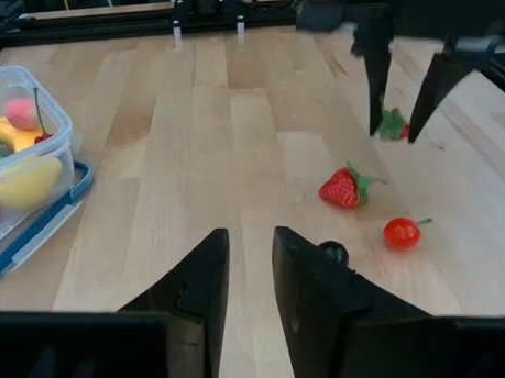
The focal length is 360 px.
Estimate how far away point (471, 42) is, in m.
0.231
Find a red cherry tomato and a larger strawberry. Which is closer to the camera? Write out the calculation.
Red cherry tomato: at (401, 231), depth ≈ 25.8 cm
Larger strawberry: at (342, 191), depth ≈ 29.0 cm
Compare the depths: 25.8 < 29.0
Answer: red cherry tomato
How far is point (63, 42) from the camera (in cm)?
60.5
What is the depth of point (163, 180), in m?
0.338
